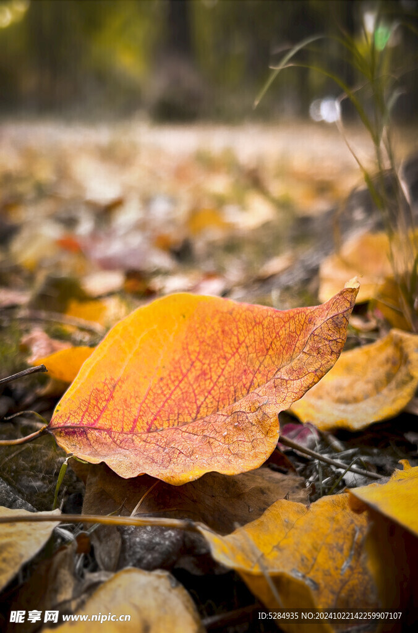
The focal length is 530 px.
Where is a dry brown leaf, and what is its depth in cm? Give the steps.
Location: (192, 496)
Endpoints: (86, 494), (307, 496)
Size in pixels = √((307 - 86)² + (496 - 494)²) = 221 px
Actual size ≈ 5.8 cm
Distance from the camera = focal length × actual size / size in pixels = 530 × 5.8 / 221 = 13.9 cm
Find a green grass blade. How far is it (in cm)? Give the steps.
Location: (284, 65)
Endpoints: (253, 107), (313, 35)
Size in pixels = √((313 - 253)² + (107 - 35)²) = 94 px
Actual size ≈ 3.1 cm
Distance from the camera = focal length × actual size / size in pixels = 530 × 3.1 / 94 = 17.5 cm
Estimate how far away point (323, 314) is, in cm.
13.4
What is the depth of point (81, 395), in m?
0.143
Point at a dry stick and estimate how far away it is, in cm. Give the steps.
Location: (329, 459)
Endpoints: (279, 441), (382, 478)
Size in pixels = √((382 - 279)² + (478 - 441)²) = 109 px
Actual size ≈ 3.1 cm
Distance from the camera = focal length × actual size / size in pixels = 530 × 3.1 / 109 = 15.1 cm
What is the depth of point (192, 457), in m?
0.132
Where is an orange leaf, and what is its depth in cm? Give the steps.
Location: (196, 384)
Endpoints: (56, 439), (345, 327)
Size in pixels = √((345 - 56)² + (439 - 327)²) = 310 px
Actual size ≈ 8.2 cm
Distance from the camera = focal length × actual size / size in pixels = 530 × 8.2 / 310 = 14.0 cm
